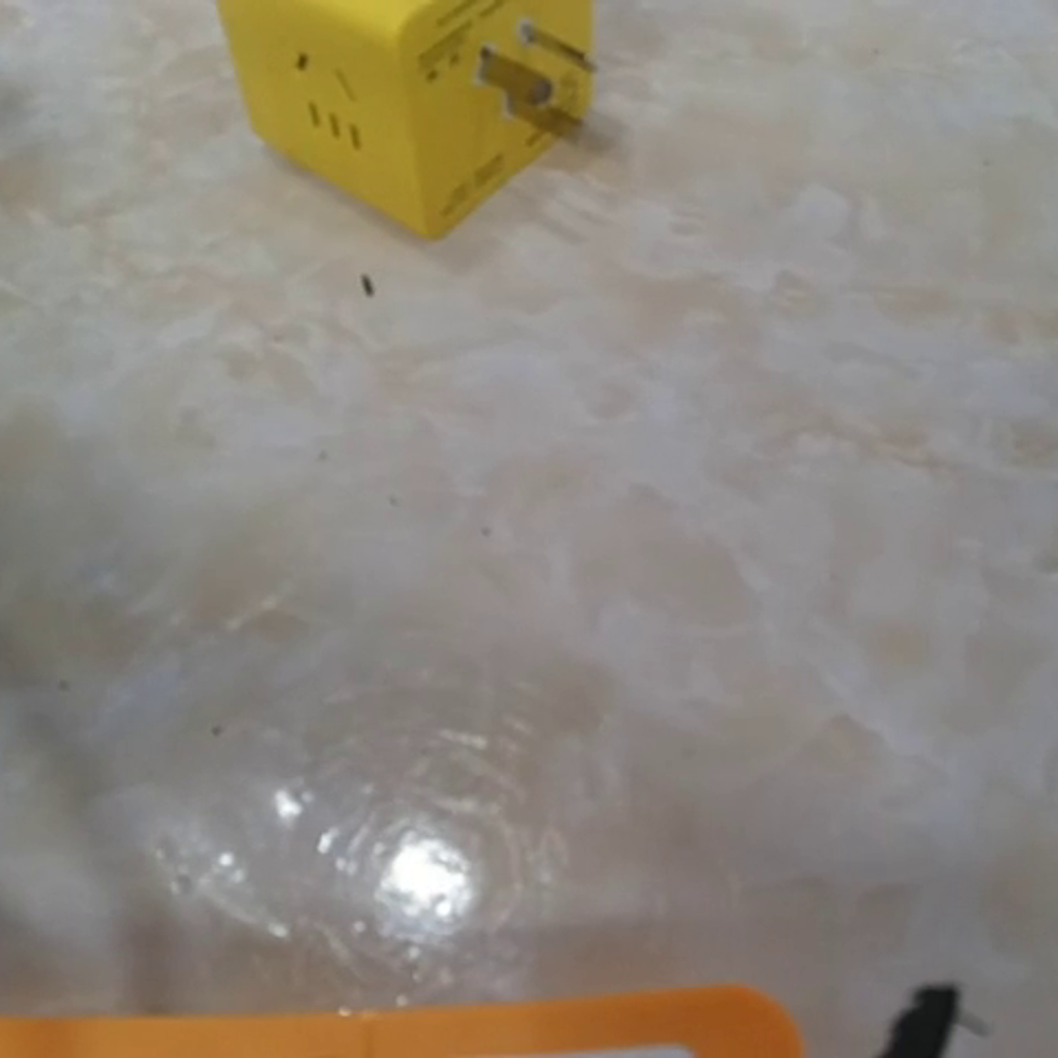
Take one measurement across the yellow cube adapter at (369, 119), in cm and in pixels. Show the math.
True size: about 7.7 cm
Edges: (252, 119), (580, 119)
Size in pixels = 580 - 252 = 328 px
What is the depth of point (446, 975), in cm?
17.0
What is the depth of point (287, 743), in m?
0.188
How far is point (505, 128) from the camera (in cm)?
23.9
